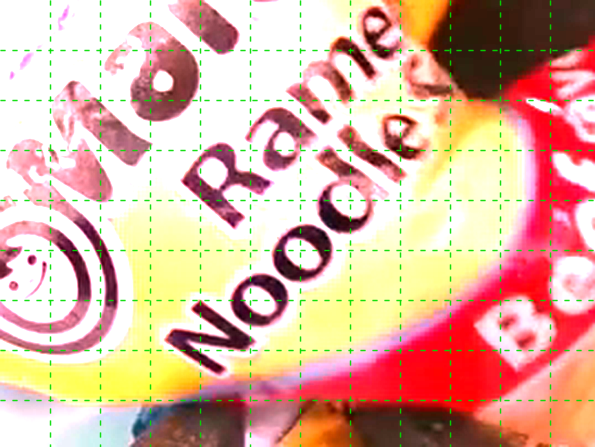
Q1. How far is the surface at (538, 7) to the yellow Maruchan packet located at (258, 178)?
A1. About 3.4 cm, straight-line.

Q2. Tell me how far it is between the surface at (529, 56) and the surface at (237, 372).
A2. Straight line: 4.8 cm.

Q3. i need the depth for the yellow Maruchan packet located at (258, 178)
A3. Depth: 7.8 cm.

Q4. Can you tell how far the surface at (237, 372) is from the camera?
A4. Estimated at 8.4 cm.

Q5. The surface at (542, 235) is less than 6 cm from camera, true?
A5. No

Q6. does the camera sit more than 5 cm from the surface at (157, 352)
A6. Yes

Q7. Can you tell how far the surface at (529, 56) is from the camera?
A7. Estimated at 8.2 cm.

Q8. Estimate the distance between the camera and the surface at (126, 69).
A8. That's 7.6 cm.

